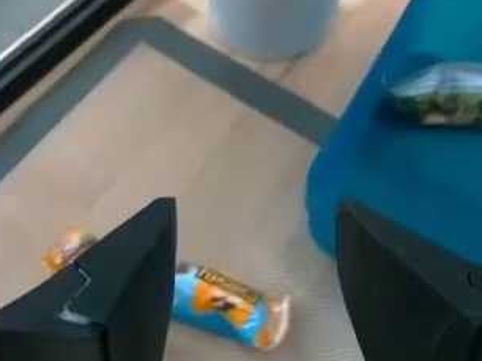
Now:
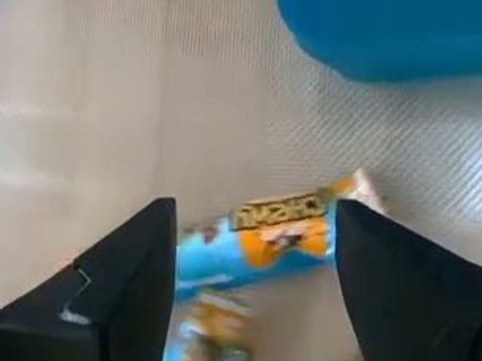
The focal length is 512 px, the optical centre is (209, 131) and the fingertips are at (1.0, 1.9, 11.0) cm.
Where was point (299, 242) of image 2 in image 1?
[229, 310]
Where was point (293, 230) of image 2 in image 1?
[231, 299]
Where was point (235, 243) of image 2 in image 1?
[193, 285]
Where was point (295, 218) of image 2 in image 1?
[236, 293]
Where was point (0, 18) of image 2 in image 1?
[128, 63]
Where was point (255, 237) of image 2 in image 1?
[207, 289]
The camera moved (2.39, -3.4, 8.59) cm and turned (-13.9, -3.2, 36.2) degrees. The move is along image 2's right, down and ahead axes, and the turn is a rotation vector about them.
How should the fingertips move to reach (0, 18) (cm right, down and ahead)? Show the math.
Same point in image 1: (128, 63)
Lens distortion: small
With the camera's turn undone = (128, 63) rotated by (13.9, 3.2, -36.2) degrees = (88, -4)
Shift in x = 88 - 0 = 88 px
Pixels from centre = 88 - 209 = -121 px
Depth = (focal length * move right - pixels from centre * move ahead) / shift = (512 * 2.39 - (-121) * 8.59) / 88 = (1223.68 - (-1039.39)) / 88 = 2263.07 / 88 = 25.7 cm
Right of the camera = (x - centre x) * depth / focal length = (0 - 209) * 25.7 / 512 = -10.5 cm
Down from the camera = (y - centre y) * depth / focal length = (18 - 131) * 25.7 / 512 = -5.7 cm
Offset = (right, down, depth) - fingertips = (-10.5, -5.7, 25.7) - (1.0, 1.9, 11.0) = (-11.5, -7.6, 14.7) cm
Is that point where the fingertips would close? no
